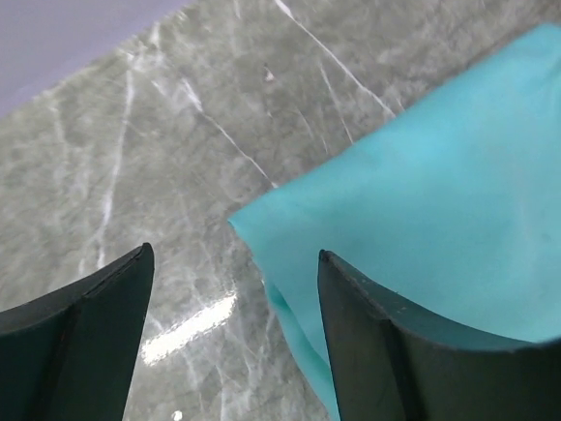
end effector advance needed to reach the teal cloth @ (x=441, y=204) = 7.0 cm
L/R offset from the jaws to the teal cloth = right by 12.2 cm
